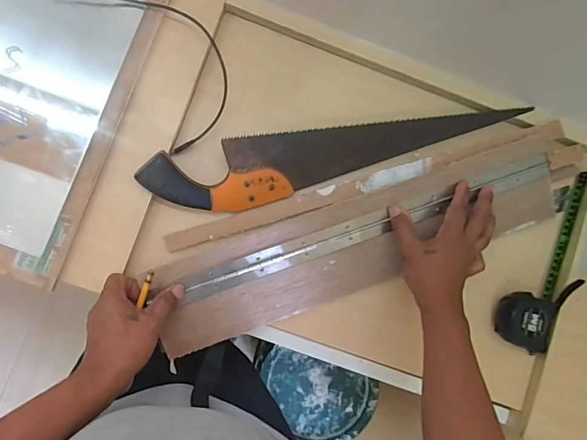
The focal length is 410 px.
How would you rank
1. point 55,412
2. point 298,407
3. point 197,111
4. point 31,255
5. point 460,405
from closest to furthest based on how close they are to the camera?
point 55,412
point 460,405
point 31,255
point 197,111
point 298,407

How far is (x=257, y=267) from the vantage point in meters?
0.507

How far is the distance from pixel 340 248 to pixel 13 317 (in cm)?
120.0

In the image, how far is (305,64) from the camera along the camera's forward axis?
57.0 cm

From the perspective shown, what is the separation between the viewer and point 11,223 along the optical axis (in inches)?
18.06

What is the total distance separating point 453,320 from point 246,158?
30.2 cm

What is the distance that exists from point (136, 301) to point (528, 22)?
1.961 feet

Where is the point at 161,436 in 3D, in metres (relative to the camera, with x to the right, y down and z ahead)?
(-0.095, 0.156, 0.289)

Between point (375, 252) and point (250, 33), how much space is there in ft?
1.101

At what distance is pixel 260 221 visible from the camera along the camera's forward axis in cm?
53.5

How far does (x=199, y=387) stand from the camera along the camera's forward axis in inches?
17.97

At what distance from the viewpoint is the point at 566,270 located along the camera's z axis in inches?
24.28

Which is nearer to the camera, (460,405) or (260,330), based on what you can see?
(460,405)

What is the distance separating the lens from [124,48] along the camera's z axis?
1.625ft

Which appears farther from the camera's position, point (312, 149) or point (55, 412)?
point (312, 149)

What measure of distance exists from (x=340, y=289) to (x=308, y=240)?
84mm

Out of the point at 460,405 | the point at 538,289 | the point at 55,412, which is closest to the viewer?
the point at 55,412

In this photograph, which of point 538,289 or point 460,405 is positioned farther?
point 538,289

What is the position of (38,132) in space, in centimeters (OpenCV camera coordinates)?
(-30.5, -10.6, 46.9)

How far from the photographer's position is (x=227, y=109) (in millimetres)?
559

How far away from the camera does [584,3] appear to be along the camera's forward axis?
0.504 meters

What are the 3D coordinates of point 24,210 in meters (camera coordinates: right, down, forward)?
(-0.318, -0.012, 0.460)

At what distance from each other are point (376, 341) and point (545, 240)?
0.935 feet
